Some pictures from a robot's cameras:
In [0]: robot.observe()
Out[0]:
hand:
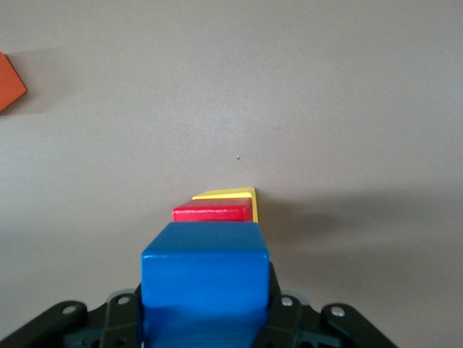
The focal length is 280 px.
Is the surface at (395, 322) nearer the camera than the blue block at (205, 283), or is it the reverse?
The blue block at (205, 283) is nearer.
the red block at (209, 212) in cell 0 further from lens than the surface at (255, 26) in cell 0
no
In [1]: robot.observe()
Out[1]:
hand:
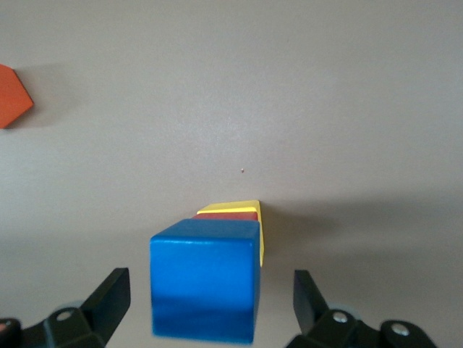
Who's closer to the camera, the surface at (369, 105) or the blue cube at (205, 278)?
Going with the blue cube at (205, 278).
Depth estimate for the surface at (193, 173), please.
28.1 cm from the camera.
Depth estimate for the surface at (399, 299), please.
That's 25.6 cm.
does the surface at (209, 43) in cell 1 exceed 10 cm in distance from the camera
yes
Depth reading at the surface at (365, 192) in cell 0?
The surface at (365, 192) in cell 0 sits about 25.9 cm away.
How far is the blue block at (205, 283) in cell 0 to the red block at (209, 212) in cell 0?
They're about 6.2 cm apart.
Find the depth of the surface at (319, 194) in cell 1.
Roughly 26.3 cm.
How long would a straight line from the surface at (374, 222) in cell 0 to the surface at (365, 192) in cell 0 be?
My estimate is 3.0 cm.
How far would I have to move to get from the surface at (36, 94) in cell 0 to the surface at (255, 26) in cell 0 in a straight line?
24.3 cm or so.
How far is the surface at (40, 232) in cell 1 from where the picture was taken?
Roughly 31.0 cm from the viewpoint.
